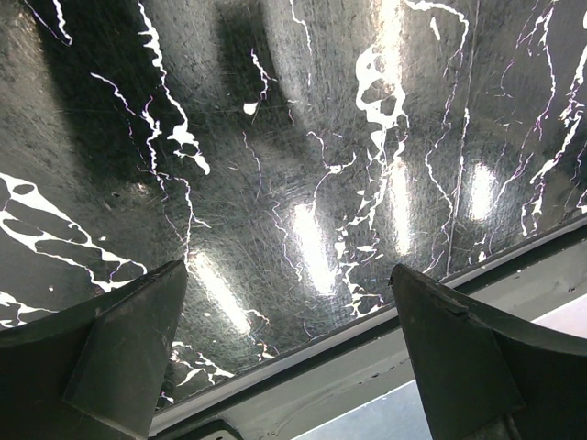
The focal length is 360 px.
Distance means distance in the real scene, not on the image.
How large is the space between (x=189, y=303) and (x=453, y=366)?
0.156m

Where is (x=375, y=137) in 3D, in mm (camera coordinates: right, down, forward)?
(42, -45, 185)

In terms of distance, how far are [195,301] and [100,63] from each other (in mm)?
137

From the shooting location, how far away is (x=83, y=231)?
16.2 centimetres

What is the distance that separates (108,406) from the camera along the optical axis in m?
0.082

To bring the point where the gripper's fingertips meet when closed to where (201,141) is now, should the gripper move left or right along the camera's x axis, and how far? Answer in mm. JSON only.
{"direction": "left", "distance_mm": 39}

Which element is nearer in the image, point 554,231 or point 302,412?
point 554,231

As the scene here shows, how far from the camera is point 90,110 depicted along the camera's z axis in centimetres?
13.3

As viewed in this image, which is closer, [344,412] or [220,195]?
[220,195]

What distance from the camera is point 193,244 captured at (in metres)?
0.188

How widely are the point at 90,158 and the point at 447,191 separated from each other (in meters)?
0.201

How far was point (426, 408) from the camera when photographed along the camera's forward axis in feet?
0.392

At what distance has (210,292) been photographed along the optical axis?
214 mm

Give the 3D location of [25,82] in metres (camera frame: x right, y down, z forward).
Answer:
(-0.093, -0.048, 0.122)

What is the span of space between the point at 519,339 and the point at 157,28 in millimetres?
144

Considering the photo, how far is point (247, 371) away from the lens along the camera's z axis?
283 millimetres

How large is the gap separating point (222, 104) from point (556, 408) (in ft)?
0.465

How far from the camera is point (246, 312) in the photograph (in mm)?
236

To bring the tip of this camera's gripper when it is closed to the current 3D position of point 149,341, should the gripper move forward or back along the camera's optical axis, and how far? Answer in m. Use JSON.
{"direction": "back", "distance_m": 0.043}

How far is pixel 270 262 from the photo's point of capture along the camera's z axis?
0.215 metres

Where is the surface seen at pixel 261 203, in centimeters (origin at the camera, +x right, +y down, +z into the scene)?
(-1.7, -1.1, 18.6)

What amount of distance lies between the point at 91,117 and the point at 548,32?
22.0cm

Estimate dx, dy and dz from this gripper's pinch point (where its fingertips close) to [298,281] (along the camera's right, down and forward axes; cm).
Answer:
(0.4, 1.9, 8.6)

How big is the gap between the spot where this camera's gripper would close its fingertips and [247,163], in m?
0.056

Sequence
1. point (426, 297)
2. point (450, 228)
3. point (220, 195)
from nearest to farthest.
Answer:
1. point (426, 297)
2. point (220, 195)
3. point (450, 228)

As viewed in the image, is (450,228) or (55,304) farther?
(450,228)

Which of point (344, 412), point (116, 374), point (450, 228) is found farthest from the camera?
point (344, 412)
